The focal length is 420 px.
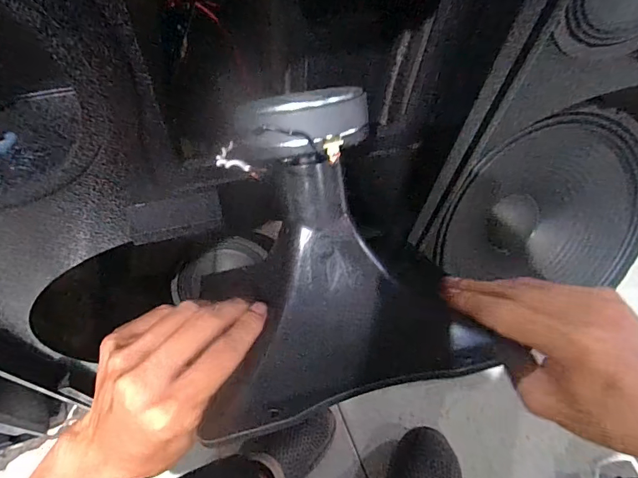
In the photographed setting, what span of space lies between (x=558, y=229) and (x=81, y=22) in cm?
67.9

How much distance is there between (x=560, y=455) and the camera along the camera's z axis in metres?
0.65

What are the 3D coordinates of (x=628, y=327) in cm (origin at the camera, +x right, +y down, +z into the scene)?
(15.2, 4.3, 21.5)

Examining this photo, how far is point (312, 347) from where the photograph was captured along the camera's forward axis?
0.807ft

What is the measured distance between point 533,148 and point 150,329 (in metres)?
0.56

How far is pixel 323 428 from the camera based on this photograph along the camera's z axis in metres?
0.62

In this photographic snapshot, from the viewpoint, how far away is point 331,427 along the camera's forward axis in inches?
24.39

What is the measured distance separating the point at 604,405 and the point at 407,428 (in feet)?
1.59

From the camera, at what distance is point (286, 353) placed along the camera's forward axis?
0.804 feet

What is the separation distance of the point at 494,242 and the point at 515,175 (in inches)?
4.40

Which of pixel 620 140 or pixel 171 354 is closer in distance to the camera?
pixel 171 354

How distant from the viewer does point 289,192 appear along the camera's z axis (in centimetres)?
26.3

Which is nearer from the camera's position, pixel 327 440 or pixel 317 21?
pixel 317 21

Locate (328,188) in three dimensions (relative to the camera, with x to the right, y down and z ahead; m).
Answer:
(0.005, -0.032, 0.261)

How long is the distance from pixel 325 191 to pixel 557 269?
1.914 feet

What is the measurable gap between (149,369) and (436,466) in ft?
1.76

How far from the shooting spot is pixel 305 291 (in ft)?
0.84

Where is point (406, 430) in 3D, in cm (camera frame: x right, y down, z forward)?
(13.3, 29.3, 65.3)

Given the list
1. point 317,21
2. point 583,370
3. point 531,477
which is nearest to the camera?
point 583,370

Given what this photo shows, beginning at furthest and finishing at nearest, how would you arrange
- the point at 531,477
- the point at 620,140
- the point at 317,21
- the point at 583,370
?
the point at 531,477 → the point at 620,140 → the point at 317,21 → the point at 583,370

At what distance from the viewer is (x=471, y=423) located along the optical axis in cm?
66.9

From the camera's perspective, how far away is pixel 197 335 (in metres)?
0.23

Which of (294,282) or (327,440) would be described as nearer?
(294,282)
